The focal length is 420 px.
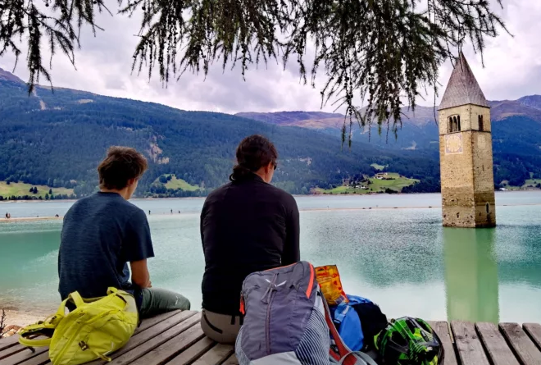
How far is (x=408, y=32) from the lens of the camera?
8.76 ft

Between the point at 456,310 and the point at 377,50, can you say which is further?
the point at 456,310

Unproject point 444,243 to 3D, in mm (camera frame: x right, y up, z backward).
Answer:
(9869, -3413, -22963)

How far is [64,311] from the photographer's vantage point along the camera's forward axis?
244 cm

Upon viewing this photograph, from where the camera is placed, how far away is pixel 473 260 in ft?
58.0

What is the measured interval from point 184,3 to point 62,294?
6.39ft

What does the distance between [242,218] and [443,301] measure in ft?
36.1

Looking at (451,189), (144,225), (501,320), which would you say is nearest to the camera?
(144,225)

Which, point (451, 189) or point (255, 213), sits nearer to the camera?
point (255, 213)

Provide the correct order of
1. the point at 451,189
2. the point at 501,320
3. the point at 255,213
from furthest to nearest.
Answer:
1. the point at 451,189
2. the point at 501,320
3. the point at 255,213

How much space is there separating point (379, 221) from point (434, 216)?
26.3 ft

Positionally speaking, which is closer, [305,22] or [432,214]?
[305,22]

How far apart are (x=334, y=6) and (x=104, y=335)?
8.04ft

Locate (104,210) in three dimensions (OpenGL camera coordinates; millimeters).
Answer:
(-1016, -167, -2745)

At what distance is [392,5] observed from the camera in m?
2.54

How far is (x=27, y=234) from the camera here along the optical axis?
34.1m

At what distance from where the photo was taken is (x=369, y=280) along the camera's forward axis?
1406 cm

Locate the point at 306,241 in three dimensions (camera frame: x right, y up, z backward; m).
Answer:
(2.24, -3.44, -24.81)

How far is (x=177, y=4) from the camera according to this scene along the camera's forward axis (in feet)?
8.33

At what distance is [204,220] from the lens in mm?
2590

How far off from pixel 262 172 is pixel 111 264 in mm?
1100

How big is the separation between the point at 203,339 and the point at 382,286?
11.3 meters

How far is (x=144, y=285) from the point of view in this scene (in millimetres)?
3068
